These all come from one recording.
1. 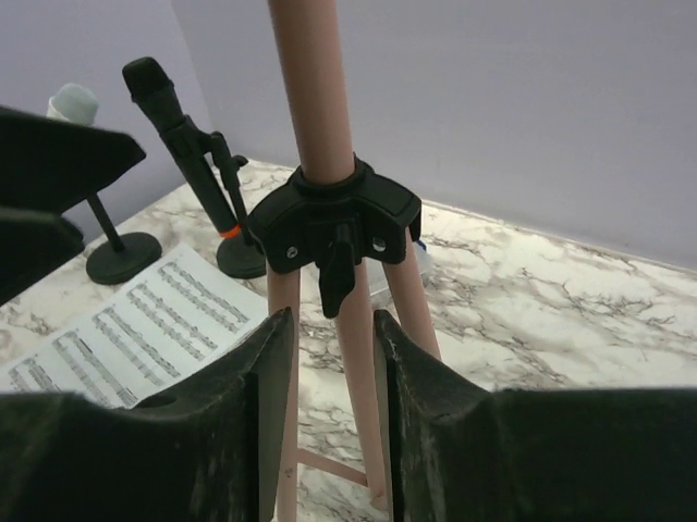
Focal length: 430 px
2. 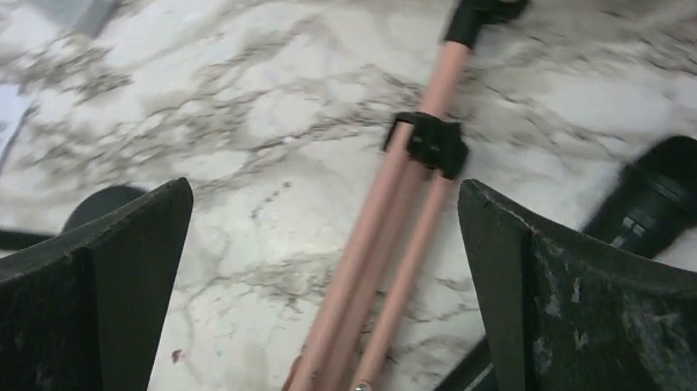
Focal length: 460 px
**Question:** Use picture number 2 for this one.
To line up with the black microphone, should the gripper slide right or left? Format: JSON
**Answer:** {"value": "right"}

